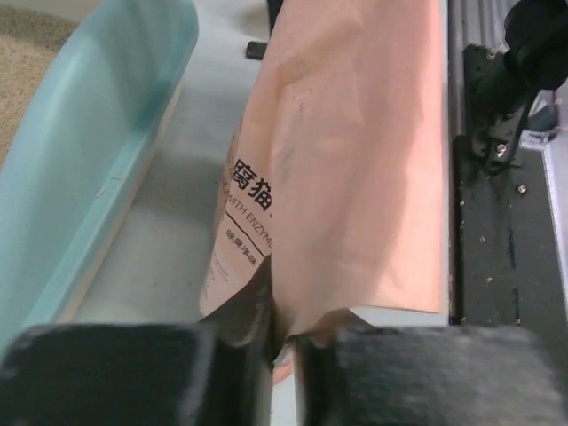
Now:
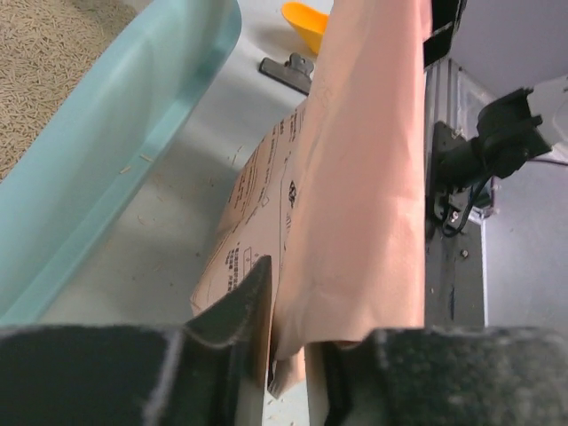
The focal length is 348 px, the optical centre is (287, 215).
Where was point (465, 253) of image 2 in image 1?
[522, 189]
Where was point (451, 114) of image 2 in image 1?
[486, 32]
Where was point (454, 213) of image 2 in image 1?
[500, 146]
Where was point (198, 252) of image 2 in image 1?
[210, 249]
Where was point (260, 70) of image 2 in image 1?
[248, 56]
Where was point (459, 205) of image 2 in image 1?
[505, 135]
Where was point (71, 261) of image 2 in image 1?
[64, 283]
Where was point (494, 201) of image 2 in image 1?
[560, 117]
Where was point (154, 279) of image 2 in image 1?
[173, 281]
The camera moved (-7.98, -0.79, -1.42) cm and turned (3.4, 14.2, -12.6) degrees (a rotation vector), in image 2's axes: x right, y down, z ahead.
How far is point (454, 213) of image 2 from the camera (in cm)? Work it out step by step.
In image 1: (500, 146)
Lens distortion: small
With the camera's turn undone = (500, 146) rotated by (-3.4, -14.2, 12.6) degrees = (401, 207)
Parallax in x = 401 - 454 = -53 px
Pixels from centre = 401 - 287 = 114 px
Depth = (focal length * move right - pixels from centre * move ahead) / parallax = (348 * (-7.98) - 114 * (-1.42)) / (-53) = (-2777.04 - (-161.88)) / (-53) = -2615.16 / (-53) = 49.3 cm
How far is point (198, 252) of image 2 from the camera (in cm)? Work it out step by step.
In image 1: (210, 249)
Lens distortion: small
With the camera's turn undone = (210, 249) rotated by (-3.4, -14.2, 12.6) degrees = (103, 245)
Parallax in x = 103 - 198 = -95 px
Pixels from centre = 103 - 287 = -184 px
Depth = (focal length * move right - pixels from centre * move ahead) / parallax = (348 * (-7.98) - (-184) * (-1.42)) / (-95) = (-2777.04 - 261.28) / (-95) = -3038.32 / (-95) = 32.0 cm
